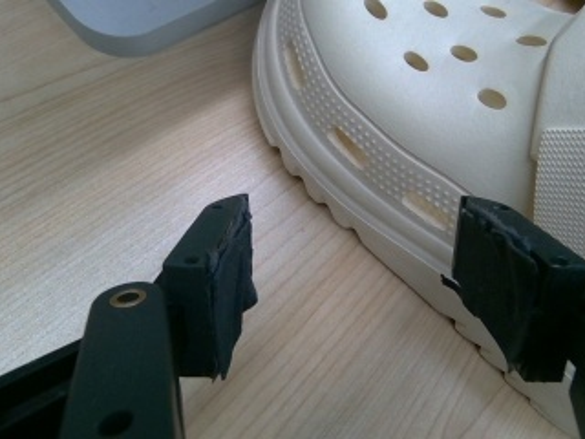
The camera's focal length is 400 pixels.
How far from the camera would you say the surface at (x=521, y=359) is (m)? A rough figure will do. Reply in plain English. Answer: The surface at (x=521, y=359) appears at a camera distance of 0.08 metres.
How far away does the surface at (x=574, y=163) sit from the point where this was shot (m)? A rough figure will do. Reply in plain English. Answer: The range from the camera to the surface at (x=574, y=163) is 0.10 metres.
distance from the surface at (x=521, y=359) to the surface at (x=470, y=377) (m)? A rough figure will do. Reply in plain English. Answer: In the real scene, the surface at (x=521, y=359) and the surface at (x=470, y=377) are separated by 0.10 metres, point to point.
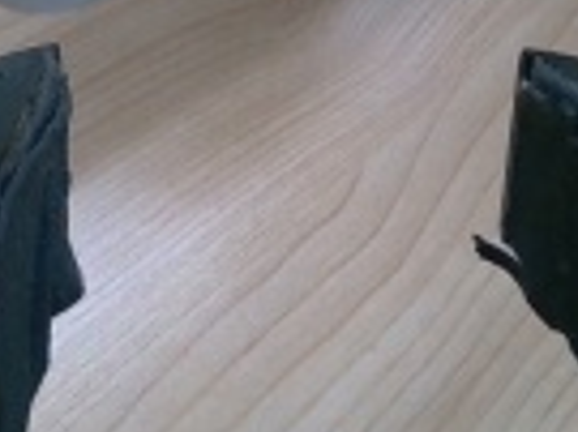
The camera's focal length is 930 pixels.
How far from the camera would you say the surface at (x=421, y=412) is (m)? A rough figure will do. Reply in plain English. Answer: The surface at (x=421, y=412) appears at a camera distance of 0.21 metres.
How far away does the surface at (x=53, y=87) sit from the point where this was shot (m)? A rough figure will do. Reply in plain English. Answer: The range from the camera to the surface at (x=53, y=87) is 0.10 metres.
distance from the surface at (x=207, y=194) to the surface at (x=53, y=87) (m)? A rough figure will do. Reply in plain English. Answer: In the real scene, the surface at (x=207, y=194) and the surface at (x=53, y=87) are separated by 0.12 metres, point to point.
